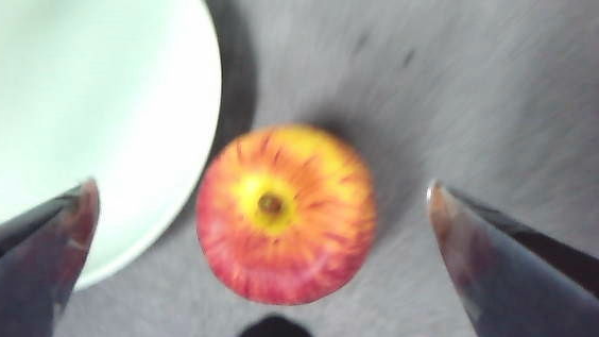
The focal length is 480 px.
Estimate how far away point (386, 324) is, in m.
0.215
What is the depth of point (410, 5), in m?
0.246
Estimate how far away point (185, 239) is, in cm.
24.7
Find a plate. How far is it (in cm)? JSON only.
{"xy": [71, 67], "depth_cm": 28.1}
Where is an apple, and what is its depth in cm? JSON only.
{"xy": [286, 208], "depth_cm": 17.5}
